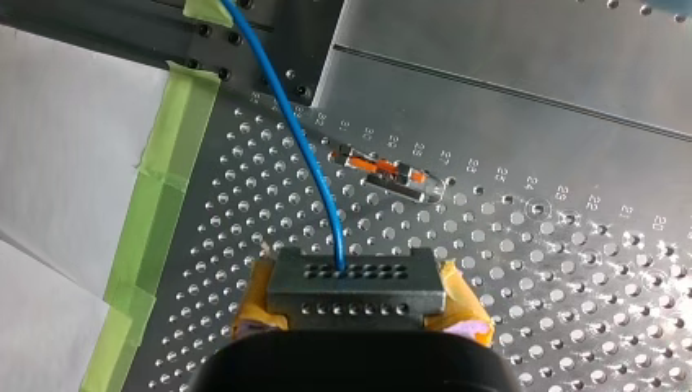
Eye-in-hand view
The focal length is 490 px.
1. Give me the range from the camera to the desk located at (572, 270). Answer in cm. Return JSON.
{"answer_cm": 32.2}
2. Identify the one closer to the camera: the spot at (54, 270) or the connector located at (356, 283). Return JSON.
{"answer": "connector located at (356, 283)"}
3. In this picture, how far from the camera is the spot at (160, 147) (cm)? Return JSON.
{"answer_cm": 41.9}
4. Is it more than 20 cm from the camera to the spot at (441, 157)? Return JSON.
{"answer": true}
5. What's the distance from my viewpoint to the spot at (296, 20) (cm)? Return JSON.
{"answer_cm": 38.0}
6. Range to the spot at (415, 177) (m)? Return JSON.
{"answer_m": 0.194}
